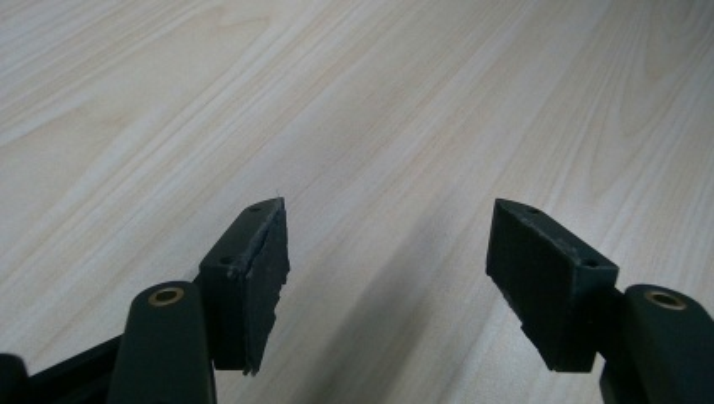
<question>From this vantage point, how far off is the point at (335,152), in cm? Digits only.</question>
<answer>15.0</answer>
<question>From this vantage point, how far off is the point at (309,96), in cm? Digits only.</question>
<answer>16.0</answer>
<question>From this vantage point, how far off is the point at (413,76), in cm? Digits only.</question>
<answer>17.0</answer>
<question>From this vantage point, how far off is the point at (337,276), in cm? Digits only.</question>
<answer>13.0</answer>
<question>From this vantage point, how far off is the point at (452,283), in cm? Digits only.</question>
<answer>13.3</answer>
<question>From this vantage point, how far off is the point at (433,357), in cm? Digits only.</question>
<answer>12.2</answer>
